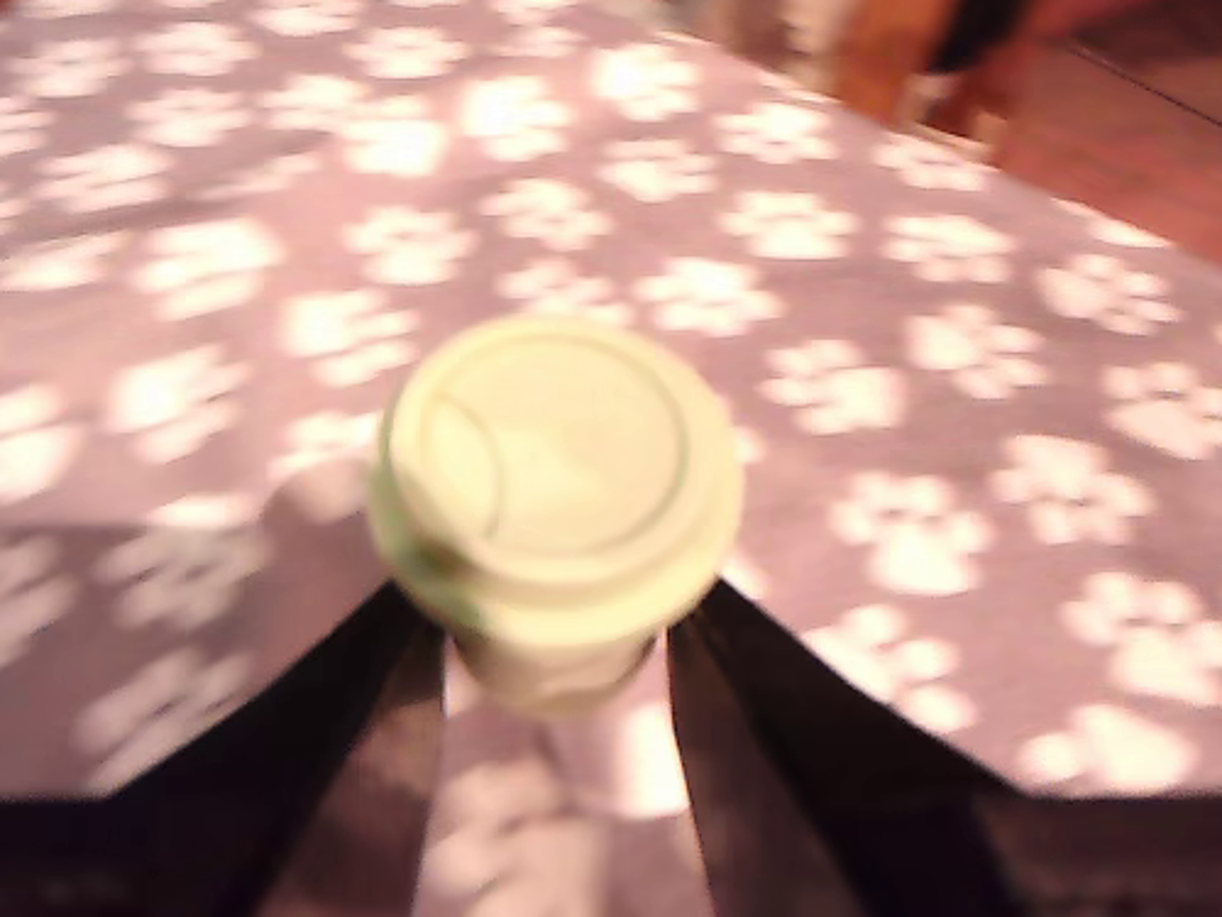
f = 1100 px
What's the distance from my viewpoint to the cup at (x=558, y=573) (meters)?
Its depth is about 0.091m.
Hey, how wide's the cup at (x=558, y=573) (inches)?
1.3in or so.
